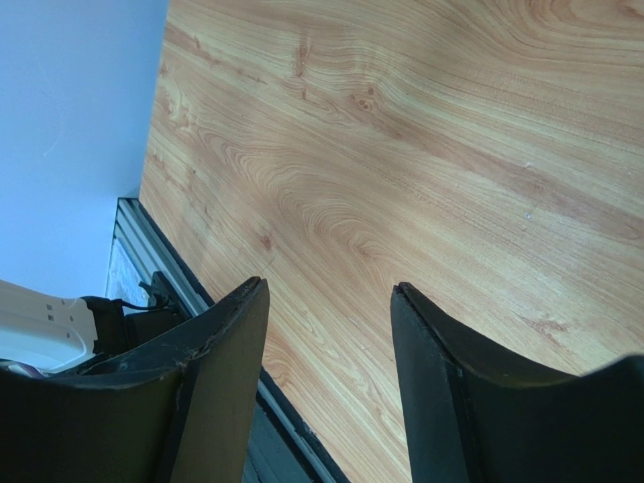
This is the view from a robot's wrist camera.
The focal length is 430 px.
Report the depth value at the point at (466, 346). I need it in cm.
I'd estimate 8.7 cm.
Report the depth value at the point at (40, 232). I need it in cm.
I'd estimate 71.5 cm.
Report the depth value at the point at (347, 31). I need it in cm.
I'd estimate 32.7 cm.
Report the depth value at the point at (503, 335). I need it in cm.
I'd estimate 24.4 cm.
